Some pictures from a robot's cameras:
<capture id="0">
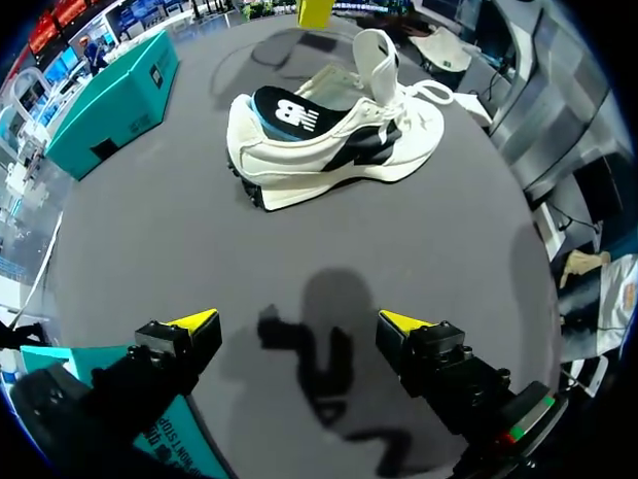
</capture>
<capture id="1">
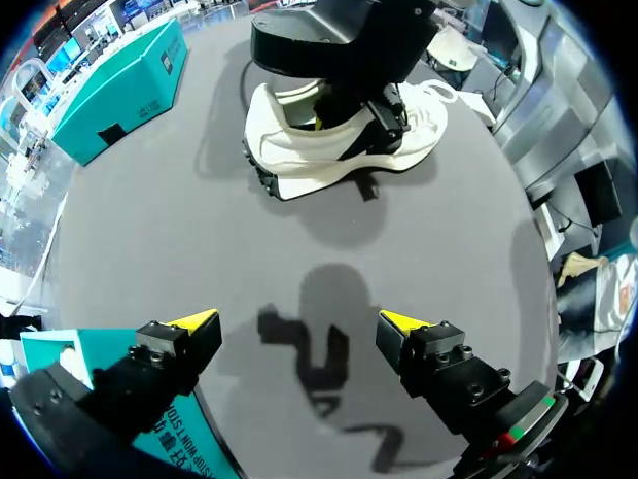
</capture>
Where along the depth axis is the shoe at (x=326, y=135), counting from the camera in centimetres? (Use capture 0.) 17.1
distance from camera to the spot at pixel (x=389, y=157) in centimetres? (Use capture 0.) 22.5
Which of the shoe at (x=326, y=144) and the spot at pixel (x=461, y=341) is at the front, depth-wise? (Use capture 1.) spot at pixel (x=461, y=341)
